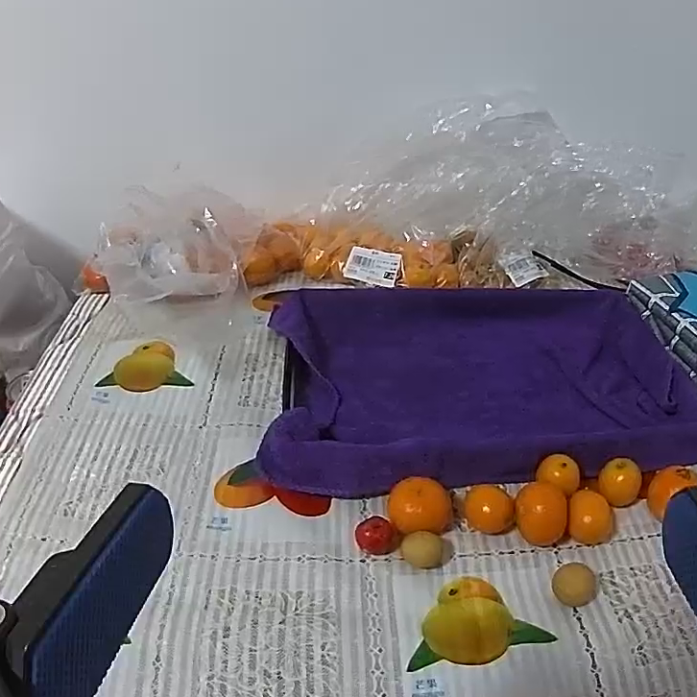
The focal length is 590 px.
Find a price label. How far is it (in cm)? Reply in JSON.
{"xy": [372, 267], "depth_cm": 61.3}
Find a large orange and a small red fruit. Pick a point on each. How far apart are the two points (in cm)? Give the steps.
Large orange: at (416, 505), depth ≈ 35.6 cm
Small red fruit: at (372, 536), depth ≈ 34.4 cm
Difference in the image plane ≈ 3.1 cm
Depth difference = 35.6 - 34.4 = 1.2 cm
Total distance = √(difference in the image plane² + depth difference²) = √(3.1² + 1.2²) = 3.3 cm
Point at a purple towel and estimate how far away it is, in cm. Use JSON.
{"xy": [458, 389], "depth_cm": 49.0}
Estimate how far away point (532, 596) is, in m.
0.332
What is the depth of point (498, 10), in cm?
59.1
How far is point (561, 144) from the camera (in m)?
0.666
